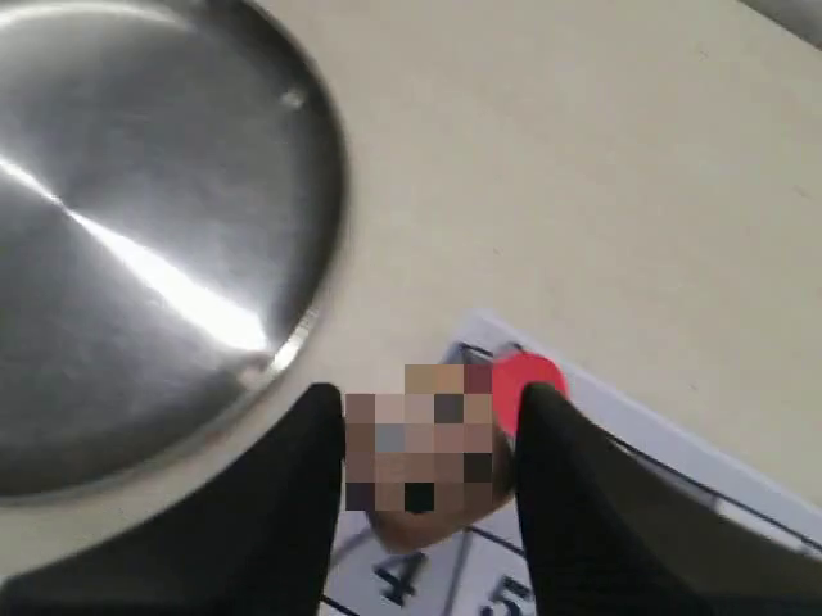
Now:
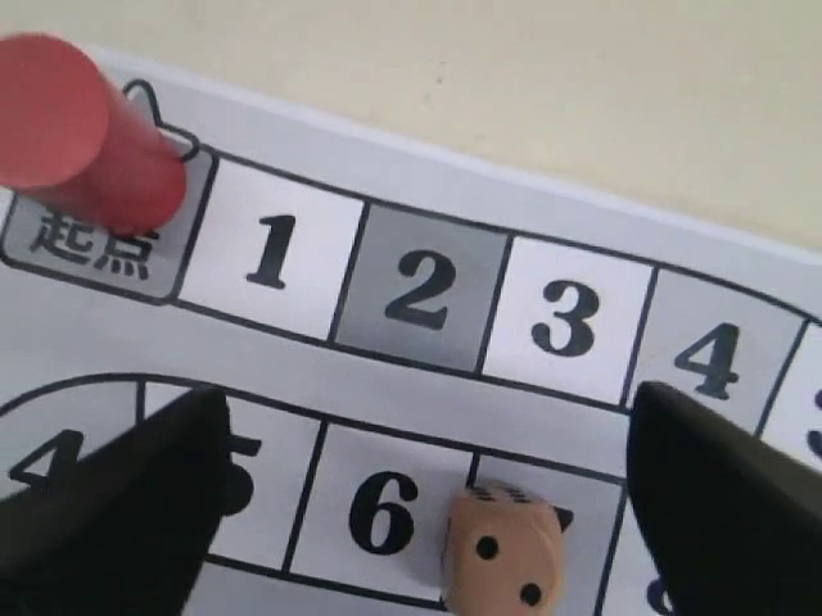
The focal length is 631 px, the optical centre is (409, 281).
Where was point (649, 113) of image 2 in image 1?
out of view
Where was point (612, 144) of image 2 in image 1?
[805, 465]
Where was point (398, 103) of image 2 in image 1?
[675, 400]
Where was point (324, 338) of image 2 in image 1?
hidden
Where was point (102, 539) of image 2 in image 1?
on the gripper
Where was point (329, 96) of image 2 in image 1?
[633, 384]
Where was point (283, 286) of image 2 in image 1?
hidden
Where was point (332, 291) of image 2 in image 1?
hidden
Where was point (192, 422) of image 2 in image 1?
on the gripper
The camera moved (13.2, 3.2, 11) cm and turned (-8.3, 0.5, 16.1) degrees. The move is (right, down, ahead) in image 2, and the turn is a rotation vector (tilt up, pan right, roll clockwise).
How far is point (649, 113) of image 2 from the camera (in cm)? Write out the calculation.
Match in image 1: out of view, so can't triangulate
Estimated depth ~ 20.4 cm
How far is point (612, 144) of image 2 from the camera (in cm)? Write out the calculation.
Match in image 1: (805, 465)
Lens distortion: small
With the camera's turn undone = (805, 465) rotated by (8.3, -0.5, -16.1) degrees = (812, 258)
Disparity in x = 812 - 612 = 200 px
Pixels from centre = 812 - 409 = 403 px
Depth = (focal length * move right - pixels from centre * move ahead) / disparity = (631 * 13.2 - 403 * 11) / 200 = (8329.2 - 4433) / 200 = 3896.2 / 200 = 19.5 cm
